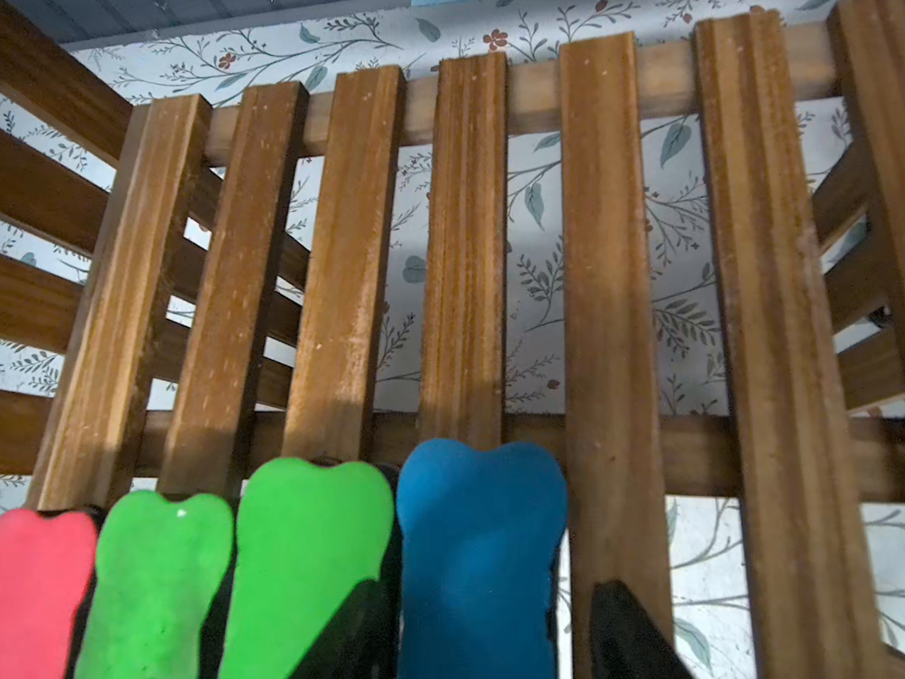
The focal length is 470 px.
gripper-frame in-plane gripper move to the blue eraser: Left: 0.005 m / up: 0.001 m
